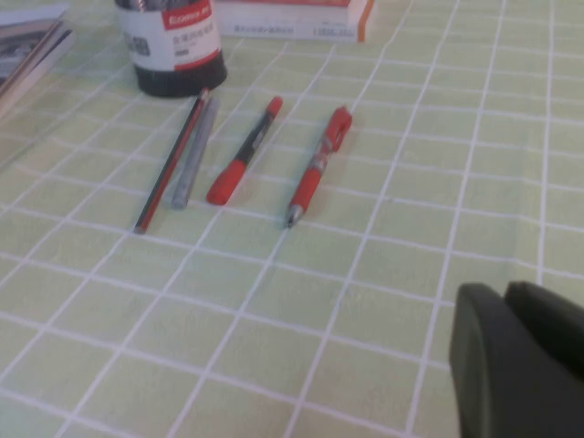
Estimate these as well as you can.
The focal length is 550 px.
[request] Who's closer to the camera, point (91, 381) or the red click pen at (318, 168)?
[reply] Point (91, 381)
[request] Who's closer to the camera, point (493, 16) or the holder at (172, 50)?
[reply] The holder at (172, 50)
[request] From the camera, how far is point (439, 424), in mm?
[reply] 240 millimetres
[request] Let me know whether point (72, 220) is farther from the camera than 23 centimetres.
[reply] Yes
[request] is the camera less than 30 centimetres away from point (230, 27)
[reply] No
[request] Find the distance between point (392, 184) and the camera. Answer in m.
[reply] 0.367 metres
